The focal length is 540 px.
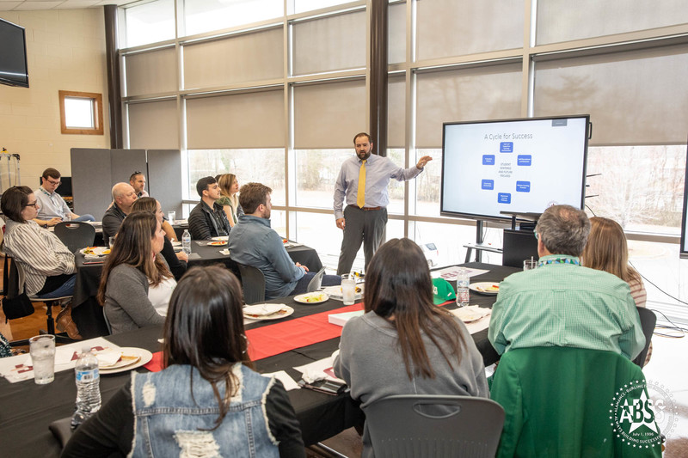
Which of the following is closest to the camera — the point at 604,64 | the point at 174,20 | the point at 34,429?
the point at 34,429

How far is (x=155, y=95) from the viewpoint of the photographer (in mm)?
8586

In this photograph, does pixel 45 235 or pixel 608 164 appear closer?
pixel 45 235

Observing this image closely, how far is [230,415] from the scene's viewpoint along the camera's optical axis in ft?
3.78

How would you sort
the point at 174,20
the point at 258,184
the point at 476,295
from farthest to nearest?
1. the point at 174,20
2. the point at 258,184
3. the point at 476,295

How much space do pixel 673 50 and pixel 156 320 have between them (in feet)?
14.6

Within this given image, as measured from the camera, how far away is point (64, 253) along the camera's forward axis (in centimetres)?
407

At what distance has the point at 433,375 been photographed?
1.47 m

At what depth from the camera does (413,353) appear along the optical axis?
146 cm

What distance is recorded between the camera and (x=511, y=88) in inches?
205

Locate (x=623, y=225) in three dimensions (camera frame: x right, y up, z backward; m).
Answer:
(2.51, 0.03, -4.84)

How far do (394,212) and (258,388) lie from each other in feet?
17.1

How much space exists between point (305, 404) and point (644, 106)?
4.25 metres

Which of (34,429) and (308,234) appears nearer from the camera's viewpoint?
(34,429)

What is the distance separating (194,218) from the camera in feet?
16.8

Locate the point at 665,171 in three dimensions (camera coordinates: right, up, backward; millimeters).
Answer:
(2740, 492, -4586)

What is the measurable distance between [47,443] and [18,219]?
320 cm

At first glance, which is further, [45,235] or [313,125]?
[313,125]

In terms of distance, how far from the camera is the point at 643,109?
4.52 meters

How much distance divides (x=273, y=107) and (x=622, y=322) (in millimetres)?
6110

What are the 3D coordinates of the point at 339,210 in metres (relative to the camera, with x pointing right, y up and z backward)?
(-0.05, 0.20, -5.83)

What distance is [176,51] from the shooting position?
8.15 metres

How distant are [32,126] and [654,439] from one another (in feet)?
29.3
